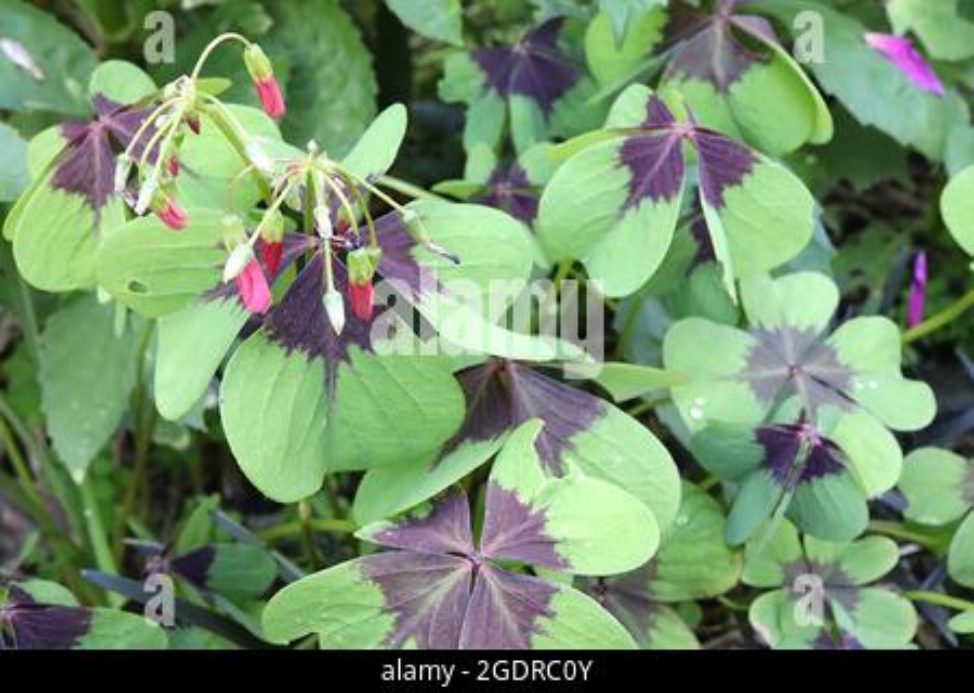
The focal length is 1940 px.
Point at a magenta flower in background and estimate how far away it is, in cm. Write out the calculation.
Position in the image: (918, 291)
Edge pixels: (914, 325), (923, 252)
Apparent size = √((923 - 914)² + (325 - 252)²) = 74 px
Physical size ≈ 2.0 cm
Depth = focal length · physical size / apparent size = 1940 · 2.0 / 74 = 52.4 cm
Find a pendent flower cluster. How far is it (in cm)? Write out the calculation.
Position in the image: (275, 182)
Edge pixels: (141, 105), (371, 273)
Apparent size = √((371 - 141)² + (273 - 105)²) = 285 px
Physical size ≈ 5.9 cm
Depth = focal length · physical size / apparent size = 1940 · 5.9 / 285 = 40.2 cm
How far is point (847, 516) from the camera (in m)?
0.460
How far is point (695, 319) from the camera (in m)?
0.484
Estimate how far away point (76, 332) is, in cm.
53.4
